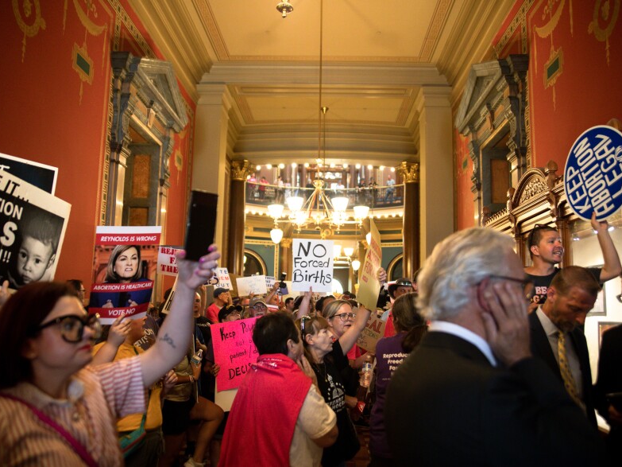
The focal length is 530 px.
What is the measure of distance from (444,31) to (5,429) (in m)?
9.07

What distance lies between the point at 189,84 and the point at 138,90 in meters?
2.97

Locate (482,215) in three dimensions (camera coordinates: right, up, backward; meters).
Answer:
(2.39, 0.24, -7.42)

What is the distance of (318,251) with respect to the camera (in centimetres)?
521

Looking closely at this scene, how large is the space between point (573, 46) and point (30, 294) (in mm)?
5593

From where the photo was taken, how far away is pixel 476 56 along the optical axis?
345 inches

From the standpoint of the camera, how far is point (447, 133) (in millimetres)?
10627

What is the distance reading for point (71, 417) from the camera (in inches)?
60.2

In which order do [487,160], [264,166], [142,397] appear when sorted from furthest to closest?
[264,166] > [487,160] > [142,397]

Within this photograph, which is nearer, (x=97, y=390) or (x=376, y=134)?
(x=97, y=390)

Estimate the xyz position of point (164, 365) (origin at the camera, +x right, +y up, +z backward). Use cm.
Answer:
(-50, -45, -184)

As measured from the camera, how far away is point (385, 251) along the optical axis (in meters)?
25.3

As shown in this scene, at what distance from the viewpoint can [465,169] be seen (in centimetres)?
960

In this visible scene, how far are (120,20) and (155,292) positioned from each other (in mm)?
3824

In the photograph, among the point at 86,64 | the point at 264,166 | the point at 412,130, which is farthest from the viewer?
the point at 264,166

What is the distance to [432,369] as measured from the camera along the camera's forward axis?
133 centimetres

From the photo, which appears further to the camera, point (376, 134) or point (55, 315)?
point (376, 134)

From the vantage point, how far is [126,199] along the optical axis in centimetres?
849

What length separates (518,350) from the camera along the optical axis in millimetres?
1322

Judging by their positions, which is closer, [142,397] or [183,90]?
[142,397]

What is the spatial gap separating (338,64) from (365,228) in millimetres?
11555

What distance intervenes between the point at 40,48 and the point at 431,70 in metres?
7.46

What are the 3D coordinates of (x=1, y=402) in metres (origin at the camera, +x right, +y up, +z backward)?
(-0.82, -0.45, -1.42)
